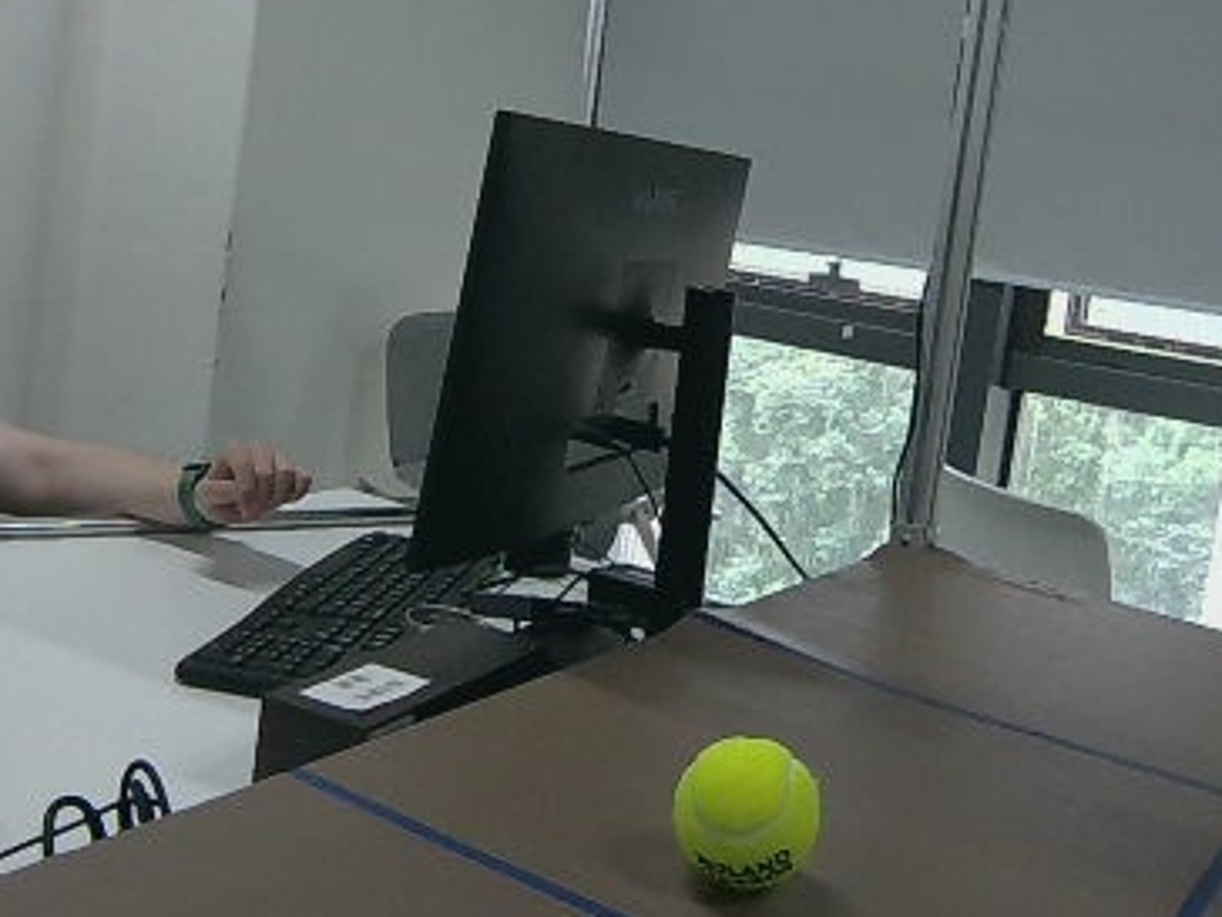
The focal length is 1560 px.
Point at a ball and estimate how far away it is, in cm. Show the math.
Location: (750, 797)
Endpoints: (693, 760), (797, 865)
Size in the image = √((797 - 693)² + (865 - 760)²) = 148 px
True size ≈ 6.6 cm
Distance from the camera = focal length · true size / size in the image = 1560 · 6.6 / 148 = 69.6 cm
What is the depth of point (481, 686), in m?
1.064
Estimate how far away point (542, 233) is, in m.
1.115
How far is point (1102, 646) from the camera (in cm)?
121.8
